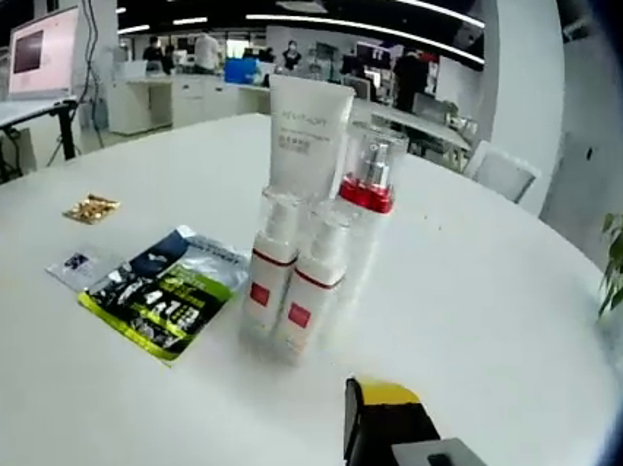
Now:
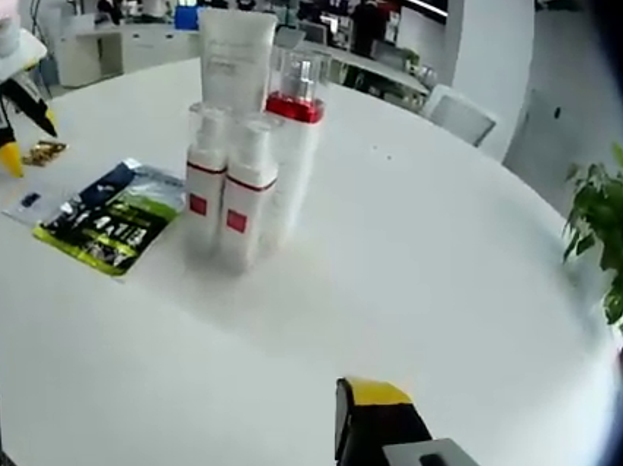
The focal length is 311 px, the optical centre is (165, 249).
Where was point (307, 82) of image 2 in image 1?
[383, 167]
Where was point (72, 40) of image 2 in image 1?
[123, 86]
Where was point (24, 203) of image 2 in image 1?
[69, 264]
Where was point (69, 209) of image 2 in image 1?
[118, 278]
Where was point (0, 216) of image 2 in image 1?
[44, 275]
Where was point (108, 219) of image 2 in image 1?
[160, 295]
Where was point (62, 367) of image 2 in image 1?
[100, 451]
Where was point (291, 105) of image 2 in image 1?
[363, 192]
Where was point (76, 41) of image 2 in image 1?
[127, 87]
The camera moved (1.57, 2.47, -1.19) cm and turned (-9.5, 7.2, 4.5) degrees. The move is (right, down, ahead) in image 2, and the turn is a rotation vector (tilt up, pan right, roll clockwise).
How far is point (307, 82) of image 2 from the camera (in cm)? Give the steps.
Same point in image 1: (383, 167)
Lens distortion: too large to triangulate
Estimated depth ≈ 16.6 cm
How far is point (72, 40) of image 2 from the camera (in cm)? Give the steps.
Same point in image 1: (123, 86)
Lens distortion: too large to triangulate
Estimated depth ≈ 291.9 cm
